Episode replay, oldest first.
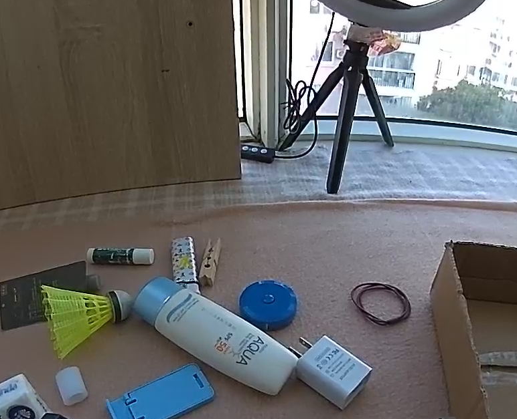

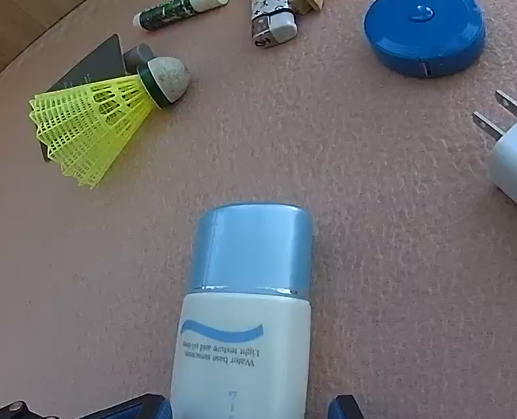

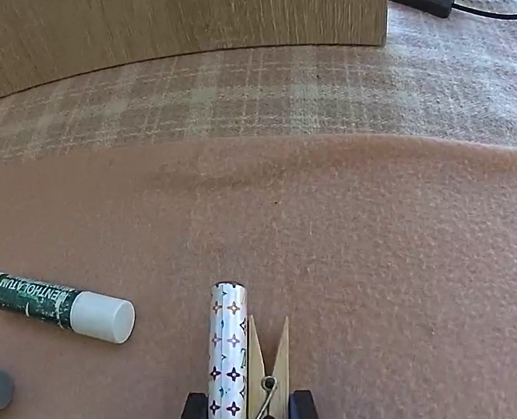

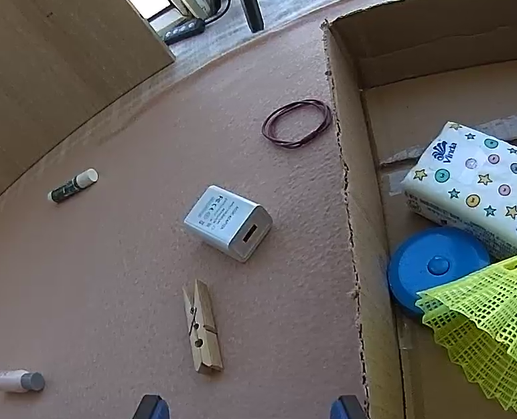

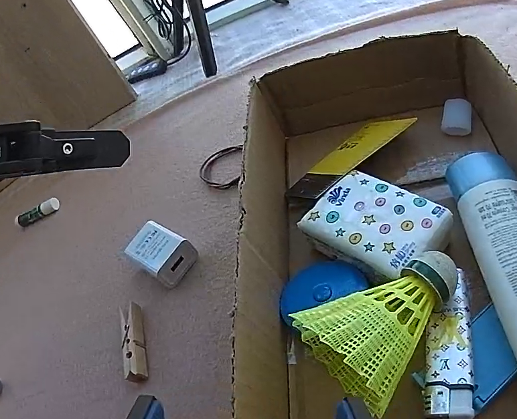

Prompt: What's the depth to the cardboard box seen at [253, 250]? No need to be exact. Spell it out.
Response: twenty-two centimetres

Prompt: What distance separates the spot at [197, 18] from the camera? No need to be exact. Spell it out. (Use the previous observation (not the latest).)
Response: fifty-two centimetres

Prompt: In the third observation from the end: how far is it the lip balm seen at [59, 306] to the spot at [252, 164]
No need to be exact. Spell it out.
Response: nine centimetres

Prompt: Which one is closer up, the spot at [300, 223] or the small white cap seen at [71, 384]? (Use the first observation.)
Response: the small white cap seen at [71, 384]

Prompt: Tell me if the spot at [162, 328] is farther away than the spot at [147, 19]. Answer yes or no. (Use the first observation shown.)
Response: no

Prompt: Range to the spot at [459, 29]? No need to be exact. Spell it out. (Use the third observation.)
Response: twenty-one centimetres

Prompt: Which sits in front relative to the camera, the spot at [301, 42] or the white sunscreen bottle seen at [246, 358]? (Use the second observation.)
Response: the white sunscreen bottle seen at [246, 358]

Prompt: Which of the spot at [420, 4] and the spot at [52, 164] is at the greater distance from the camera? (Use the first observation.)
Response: the spot at [52, 164]

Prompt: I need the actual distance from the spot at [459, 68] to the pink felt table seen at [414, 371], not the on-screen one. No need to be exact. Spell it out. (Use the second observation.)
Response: eleven centimetres

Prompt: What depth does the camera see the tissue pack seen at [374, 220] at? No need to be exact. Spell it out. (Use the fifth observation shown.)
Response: twenty-two centimetres

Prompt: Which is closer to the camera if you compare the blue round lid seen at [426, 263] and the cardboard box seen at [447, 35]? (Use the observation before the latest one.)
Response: the blue round lid

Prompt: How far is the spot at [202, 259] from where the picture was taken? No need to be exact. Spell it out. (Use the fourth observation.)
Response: twenty-eight centimetres

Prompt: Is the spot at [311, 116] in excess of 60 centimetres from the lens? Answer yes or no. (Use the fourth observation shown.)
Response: no

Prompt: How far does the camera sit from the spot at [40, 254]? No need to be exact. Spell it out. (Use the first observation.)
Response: forty-three centimetres

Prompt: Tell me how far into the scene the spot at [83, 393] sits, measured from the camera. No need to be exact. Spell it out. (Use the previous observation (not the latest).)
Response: twenty-six centimetres

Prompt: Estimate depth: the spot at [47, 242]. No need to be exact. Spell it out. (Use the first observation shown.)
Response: forty-four centimetres

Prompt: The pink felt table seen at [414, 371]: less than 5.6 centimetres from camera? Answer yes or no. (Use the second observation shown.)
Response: no

